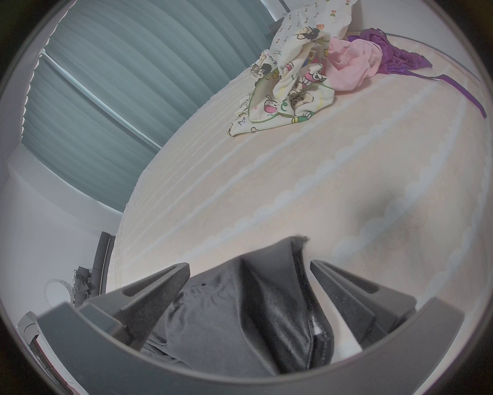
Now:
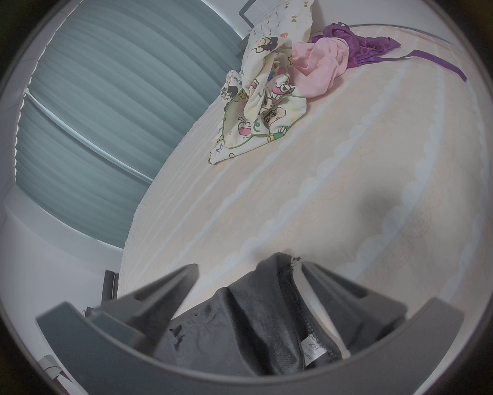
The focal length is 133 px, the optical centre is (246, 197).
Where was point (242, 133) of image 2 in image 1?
[267, 110]
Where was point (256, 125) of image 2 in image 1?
[283, 104]
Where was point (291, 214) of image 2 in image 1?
[306, 188]
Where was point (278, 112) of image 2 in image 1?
[305, 97]
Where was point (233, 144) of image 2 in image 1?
[256, 118]
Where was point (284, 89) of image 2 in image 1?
[316, 78]
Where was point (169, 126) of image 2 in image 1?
[186, 95]
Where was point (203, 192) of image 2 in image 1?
[219, 161]
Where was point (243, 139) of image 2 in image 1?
[267, 116]
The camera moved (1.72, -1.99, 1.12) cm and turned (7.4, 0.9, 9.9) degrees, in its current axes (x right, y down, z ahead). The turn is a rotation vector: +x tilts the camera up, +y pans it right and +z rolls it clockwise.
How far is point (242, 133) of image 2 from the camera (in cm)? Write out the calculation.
In image 1: (267, 110)
Lens distortion: too large to triangulate
Estimated depth ≈ 22.6 cm
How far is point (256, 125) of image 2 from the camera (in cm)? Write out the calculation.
In image 1: (283, 104)
Lens distortion: too large to triangulate
Estimated depth ≈ 18.9 cm
